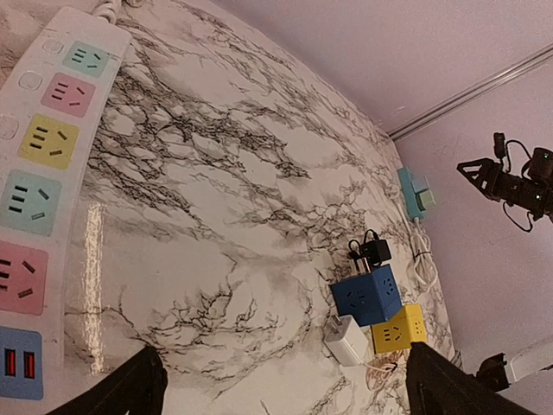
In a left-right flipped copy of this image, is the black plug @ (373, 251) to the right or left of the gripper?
left
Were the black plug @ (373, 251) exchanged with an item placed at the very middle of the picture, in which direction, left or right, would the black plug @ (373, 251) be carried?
left
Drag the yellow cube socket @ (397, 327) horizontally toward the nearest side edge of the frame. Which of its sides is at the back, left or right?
left
